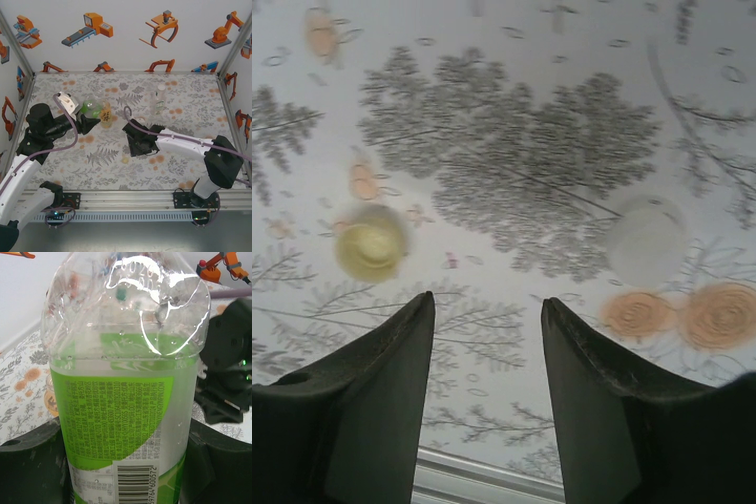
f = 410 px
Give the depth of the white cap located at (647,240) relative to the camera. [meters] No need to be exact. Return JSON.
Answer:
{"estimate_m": 0.18}
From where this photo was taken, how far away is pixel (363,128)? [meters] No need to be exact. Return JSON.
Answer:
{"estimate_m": 0.17}
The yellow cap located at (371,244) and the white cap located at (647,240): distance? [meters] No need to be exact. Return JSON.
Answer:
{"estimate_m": 0.13}
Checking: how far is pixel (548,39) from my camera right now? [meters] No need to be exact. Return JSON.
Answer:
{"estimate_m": 0.15}
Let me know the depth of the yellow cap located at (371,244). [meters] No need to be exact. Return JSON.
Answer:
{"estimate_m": 0.19}
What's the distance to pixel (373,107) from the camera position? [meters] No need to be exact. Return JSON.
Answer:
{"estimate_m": 0.17}
